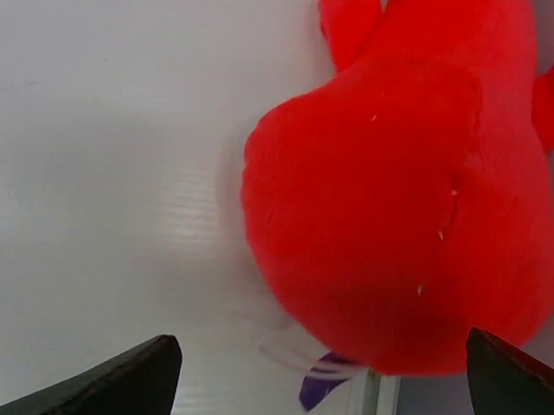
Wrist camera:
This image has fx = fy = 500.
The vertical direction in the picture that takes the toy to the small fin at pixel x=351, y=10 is up.
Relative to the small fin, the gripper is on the left.
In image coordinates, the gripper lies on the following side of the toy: left.
